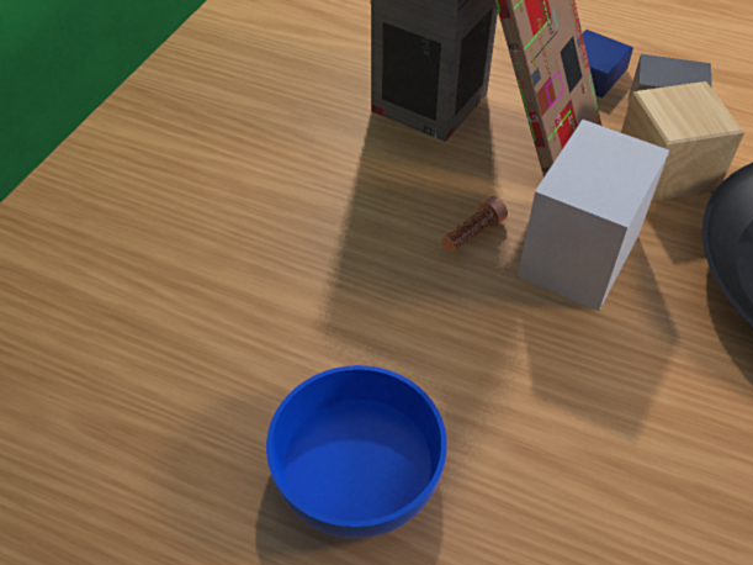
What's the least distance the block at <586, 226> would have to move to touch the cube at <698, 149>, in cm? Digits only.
2.7
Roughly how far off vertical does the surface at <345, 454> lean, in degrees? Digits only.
90
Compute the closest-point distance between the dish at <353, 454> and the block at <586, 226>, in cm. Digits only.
10.2
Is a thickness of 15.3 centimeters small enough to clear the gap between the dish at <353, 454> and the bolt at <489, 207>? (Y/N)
N
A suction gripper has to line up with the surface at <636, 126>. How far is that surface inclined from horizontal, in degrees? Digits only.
90
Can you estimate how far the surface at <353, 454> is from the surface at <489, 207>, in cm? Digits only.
16.5
